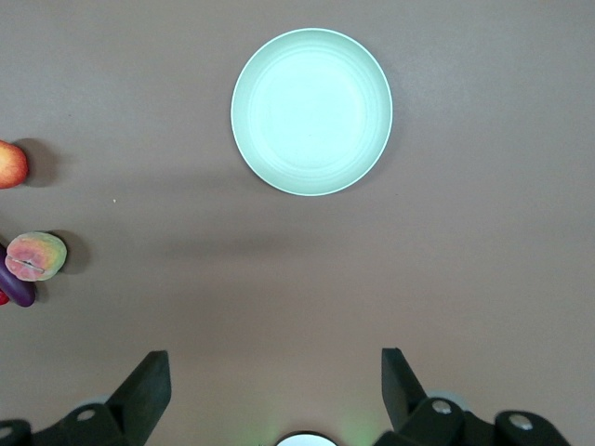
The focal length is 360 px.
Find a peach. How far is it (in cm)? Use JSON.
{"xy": [35, 255], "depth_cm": 55.5}
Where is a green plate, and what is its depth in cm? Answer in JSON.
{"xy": [312, 102], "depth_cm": 51.5}
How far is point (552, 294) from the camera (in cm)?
56.9
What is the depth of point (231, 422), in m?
0.679
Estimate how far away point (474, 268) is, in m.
0.567
